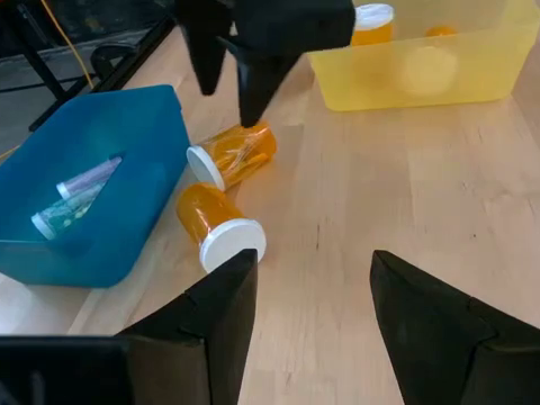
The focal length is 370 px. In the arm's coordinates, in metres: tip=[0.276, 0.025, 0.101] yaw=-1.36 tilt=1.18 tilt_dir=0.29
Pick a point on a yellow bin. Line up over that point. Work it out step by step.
Yellow bin: at (416, 71)
Spot straight below the gripper: (347, 403)
Error right in the image ≈ 0.098 m
Error up in the image ≈ 0.246 m
Image right, in the arm's axes = (cos(yaw), sin(yaw)) = (cos(-1.36), sin(-1.36)) = (0.209, -0.978)
Image up, in the arm's axes = (-sin(yaw), cos(yaw)) = (0.978, 0.209)
Move = error right × image right + error up × image up = 0.098 × (0.209, -0.978) + 0.246 × (0.978, 0.209) = (0.261, -0.044) m
New position = tip + move = (0.276, 0.025) + (0.261, -0.044) = (0.537, -0.019) m
Distance to move = √(0.261² + (-0.044)²) = 0.265 m
Lined up to begin with (within 0.02 m)? 0.265 ≥ 0.02, so no
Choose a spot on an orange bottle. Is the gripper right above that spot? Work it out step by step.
Orange bottle: at (224, 232)
Spot straight below the gripper: (347, 403)
Error right in the image ≈ -0.062 m
Error up in the image ≈ 0.090 m
Image right, in the arm's axes = (cos(yaw), sin(yaw)) = (cos(-1.36), sin(-1.36)) = (0.209, -0.978)
Image up, in the arm's axes = (-sin(yaw), cos(yaw)) = (0.978, 0.209)
Move = error right × image right + error up × image up = -0.062 × (0.209, -0.978) + 0.090 × (0.978, 0.209) = (0.075, 0.079) m
New position = tip + move = (0.276, 0.025) + (0.075, 0.079) = (0.351, 0.104) m
Distance to move = √(0.075² + 0.079²) = 0.109 m
Lined up (within 0.02 m)? 0.109 ≥ 0.02, so no
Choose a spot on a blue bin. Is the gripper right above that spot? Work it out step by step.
Blue bin: at (106, 124)
Spot straight below the gripper: (347, 403)
Error right in the image ≈ -0.214 m
Error up in the image ≈ 0.273 m
Image right, in the arm's axes = (cos(yaw), sin(yaw)) = (cos(-1.36), sin(-1.36)) = (0.209, -0.978)
Image up, in the arm's axes = (-sin(yaw), cos(yaw)) = (0.978, 0.209)
Move = error right × image right + error up × image up = -0.214 × (0.209, -0.978) + 0.273 × (0.978, 0.209) = (0.222, 0.266) m
New position = tip + move = (0.276, 0.025) + (0.222, 0.266) = (0.498, 0.291) m
Distance to move = √(0.222² + 0.266²) = 0.346 m
Lined up (within 0.02 m)? 0.346 ≥ 0.02, so no
